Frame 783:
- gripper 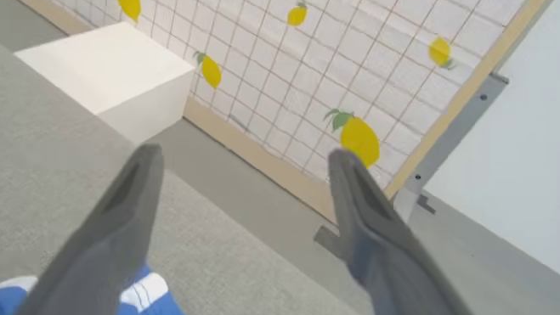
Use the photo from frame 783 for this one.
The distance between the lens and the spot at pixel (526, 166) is 848 millimetres.
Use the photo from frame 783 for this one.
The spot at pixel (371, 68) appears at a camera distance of 711 millimetres.
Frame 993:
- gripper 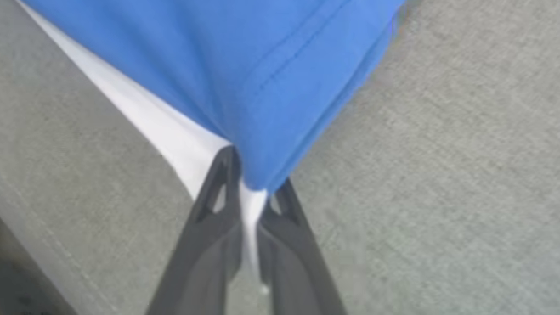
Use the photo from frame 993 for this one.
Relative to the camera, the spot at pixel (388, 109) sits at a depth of 158 millimetres.
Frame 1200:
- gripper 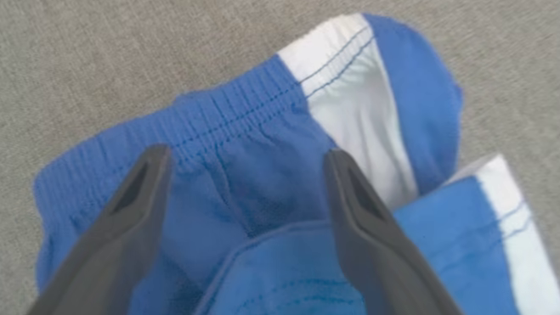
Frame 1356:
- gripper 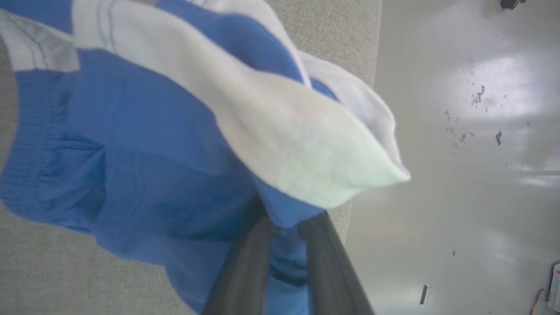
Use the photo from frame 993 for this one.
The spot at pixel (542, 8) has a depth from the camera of 165 millimetres.
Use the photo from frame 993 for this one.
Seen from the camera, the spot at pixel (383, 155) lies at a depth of 154 millimetres.
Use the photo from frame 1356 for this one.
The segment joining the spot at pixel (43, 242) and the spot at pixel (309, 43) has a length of 217 millimetres.
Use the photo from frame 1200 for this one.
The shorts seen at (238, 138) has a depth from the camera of 127 millimetres.
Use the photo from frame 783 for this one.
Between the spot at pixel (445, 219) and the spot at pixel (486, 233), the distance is 81 millimetres.
